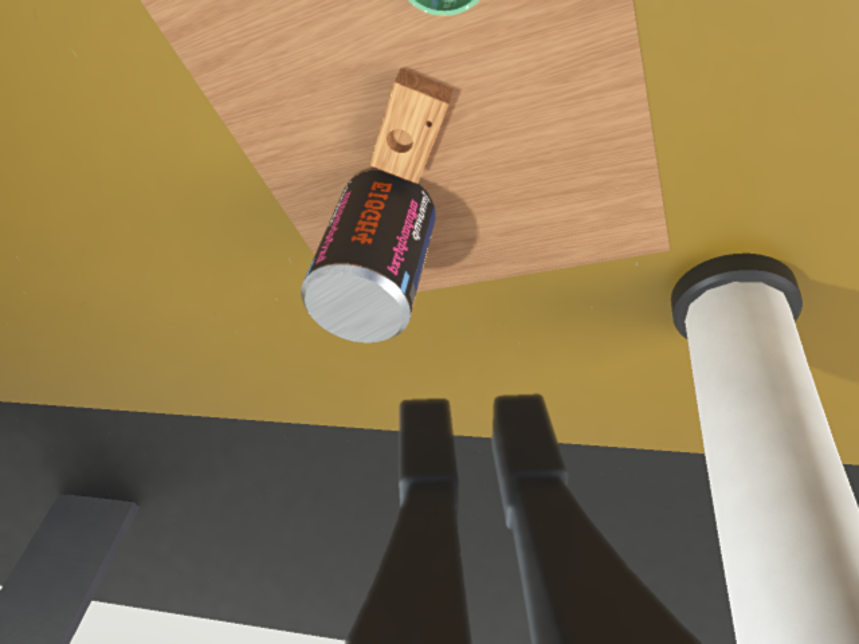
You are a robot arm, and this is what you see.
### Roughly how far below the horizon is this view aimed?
40°.

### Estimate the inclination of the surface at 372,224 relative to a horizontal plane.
90°.

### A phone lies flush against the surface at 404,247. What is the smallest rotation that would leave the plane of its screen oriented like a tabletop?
90°.

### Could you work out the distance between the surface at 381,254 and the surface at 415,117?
90 mm.

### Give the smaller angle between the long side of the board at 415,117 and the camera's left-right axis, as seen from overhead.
72°.

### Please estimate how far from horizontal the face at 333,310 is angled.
0°.

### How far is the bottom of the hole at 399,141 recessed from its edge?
10 mm.

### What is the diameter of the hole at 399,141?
18 mm.

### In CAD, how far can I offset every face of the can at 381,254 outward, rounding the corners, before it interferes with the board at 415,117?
7 mm.

